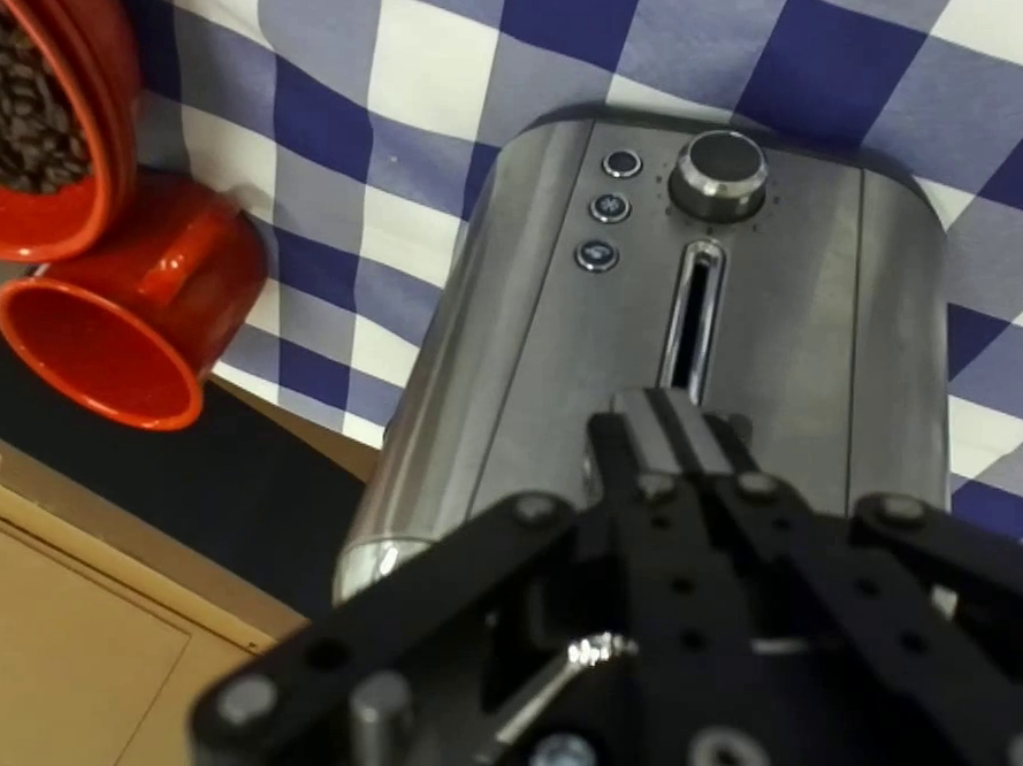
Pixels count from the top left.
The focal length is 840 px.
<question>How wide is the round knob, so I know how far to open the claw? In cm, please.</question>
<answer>2.6 centimeters</answer>
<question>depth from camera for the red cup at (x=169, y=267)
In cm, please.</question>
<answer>33.9 centimeters</answer>
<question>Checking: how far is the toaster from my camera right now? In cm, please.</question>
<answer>23.9 centimeters</answer>
